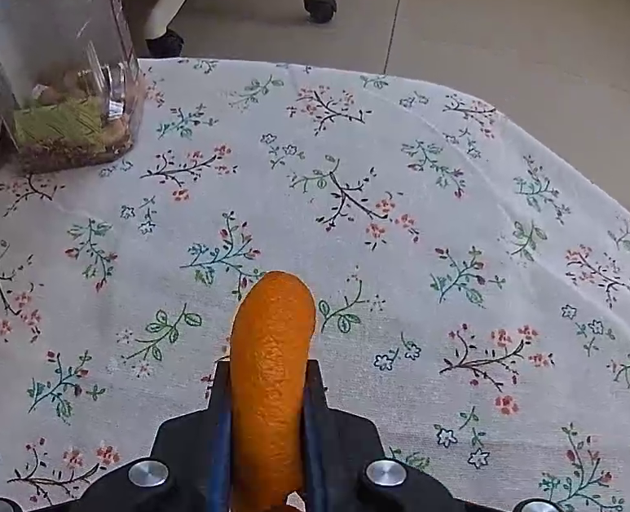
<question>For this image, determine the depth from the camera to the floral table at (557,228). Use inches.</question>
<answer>11.9 inches</answer>
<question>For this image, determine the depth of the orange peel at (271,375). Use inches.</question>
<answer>4.3 inches</answer>
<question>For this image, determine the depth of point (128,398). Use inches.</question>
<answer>8.7 inches</answer>
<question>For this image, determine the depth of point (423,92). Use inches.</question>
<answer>14.2 inches</answer>
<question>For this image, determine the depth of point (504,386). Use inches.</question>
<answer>8.9 inches</answer>
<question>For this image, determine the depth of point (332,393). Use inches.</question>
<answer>8.9 inches</answer>
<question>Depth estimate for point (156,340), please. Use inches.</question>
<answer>9.5 inches</answer>
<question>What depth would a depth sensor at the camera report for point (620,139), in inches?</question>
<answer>30.0 inches</answer>
